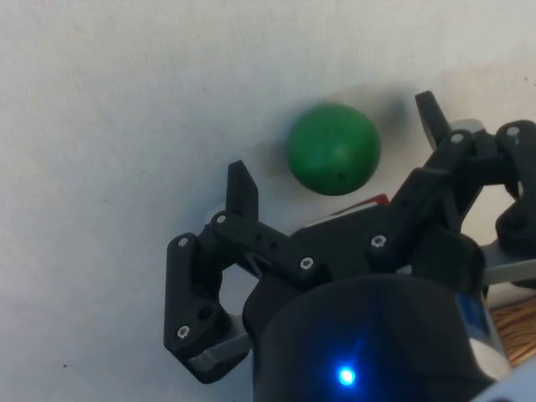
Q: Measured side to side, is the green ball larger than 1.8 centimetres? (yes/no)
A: yes
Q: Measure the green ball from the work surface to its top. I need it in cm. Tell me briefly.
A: The green ball stands 4.4 centimetres high.
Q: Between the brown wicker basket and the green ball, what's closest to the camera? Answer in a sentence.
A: Weighing the brown wicker basket against the green ball for camera distance, the nearer is the green ball.
